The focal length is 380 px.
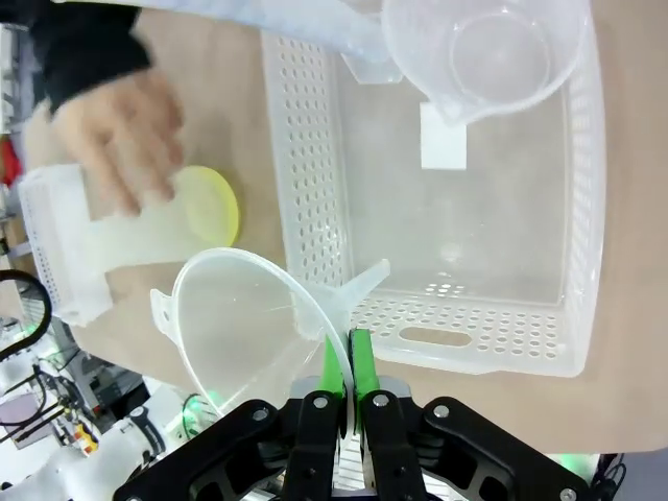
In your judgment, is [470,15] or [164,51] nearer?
[470,15]

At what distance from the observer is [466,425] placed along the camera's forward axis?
0.296 feet

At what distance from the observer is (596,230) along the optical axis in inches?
6.92

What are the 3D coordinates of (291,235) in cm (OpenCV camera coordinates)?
(-3.2, -1.7, 27.4)

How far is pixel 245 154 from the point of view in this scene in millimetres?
364

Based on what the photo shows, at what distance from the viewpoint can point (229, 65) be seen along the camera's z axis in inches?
13.41

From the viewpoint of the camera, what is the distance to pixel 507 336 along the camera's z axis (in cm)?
24.7

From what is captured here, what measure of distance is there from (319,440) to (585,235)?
21.3 cm

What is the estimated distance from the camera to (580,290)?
207 millimetres

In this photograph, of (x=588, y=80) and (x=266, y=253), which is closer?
(x=588, y=80)

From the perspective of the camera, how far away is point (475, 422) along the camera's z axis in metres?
0.091

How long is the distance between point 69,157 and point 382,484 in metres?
0.732

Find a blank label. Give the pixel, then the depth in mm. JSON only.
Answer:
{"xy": [442, 151], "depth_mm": 276}

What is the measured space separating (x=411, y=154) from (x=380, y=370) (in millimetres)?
210

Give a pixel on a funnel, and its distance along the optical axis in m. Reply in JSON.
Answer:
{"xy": [235, 325], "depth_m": 0.177}

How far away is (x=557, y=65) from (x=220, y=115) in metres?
0.320

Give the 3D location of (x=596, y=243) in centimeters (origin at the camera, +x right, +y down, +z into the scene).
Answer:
(14.8, -0.9, 17.8)

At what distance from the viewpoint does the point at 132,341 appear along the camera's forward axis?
0.617 m

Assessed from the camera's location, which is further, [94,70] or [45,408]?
[45,408]
